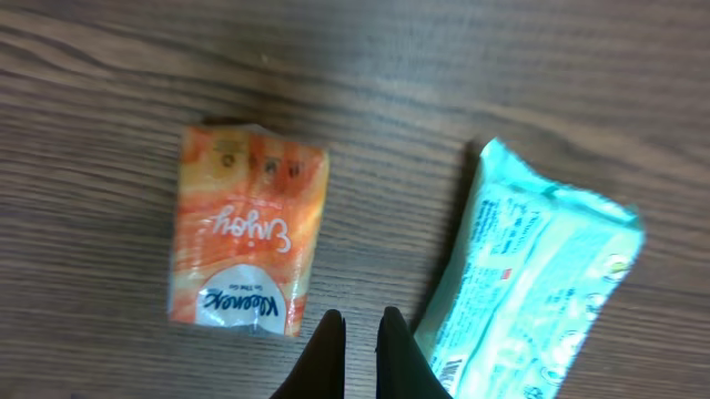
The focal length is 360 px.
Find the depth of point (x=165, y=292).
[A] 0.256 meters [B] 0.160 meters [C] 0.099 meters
B

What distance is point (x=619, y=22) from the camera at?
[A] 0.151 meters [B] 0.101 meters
A

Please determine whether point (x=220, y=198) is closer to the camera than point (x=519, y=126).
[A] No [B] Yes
B

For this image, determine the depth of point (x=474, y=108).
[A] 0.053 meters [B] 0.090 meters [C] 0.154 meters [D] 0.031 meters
C

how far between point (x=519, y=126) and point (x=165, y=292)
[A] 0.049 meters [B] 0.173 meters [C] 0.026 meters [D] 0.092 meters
B

